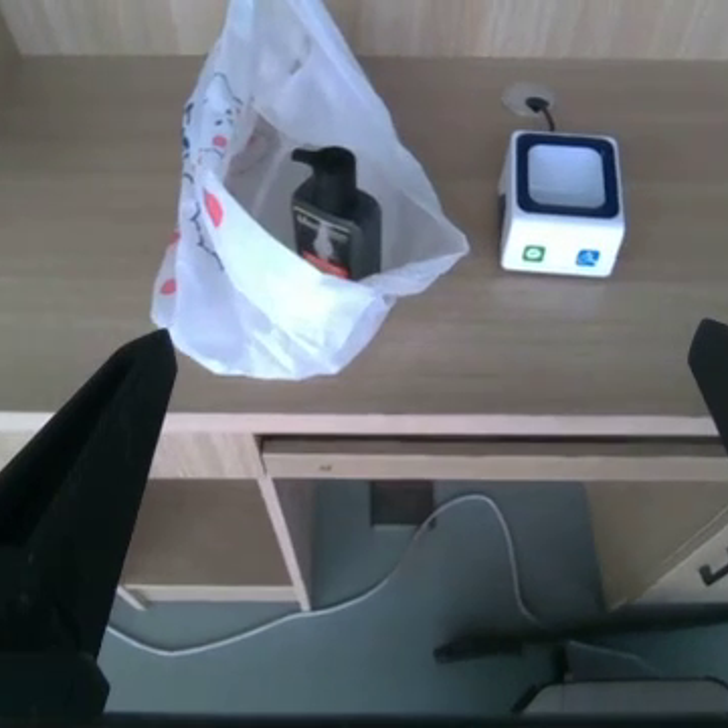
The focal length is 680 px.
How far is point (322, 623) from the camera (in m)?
1.12
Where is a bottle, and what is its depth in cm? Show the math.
Pixel: (334, 209)
Edges: (294, 214), (379, 214)
Apparent span = 379 − 294 = 85 px
Real span ≈ 6.4 cm
Depth = focal length × real span / apparent span = 680 × 6.4 / 85 = 51.2 cm
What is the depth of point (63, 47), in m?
0.77
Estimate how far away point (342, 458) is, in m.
0.60
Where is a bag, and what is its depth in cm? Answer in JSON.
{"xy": [271, 320], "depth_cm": 47.3}
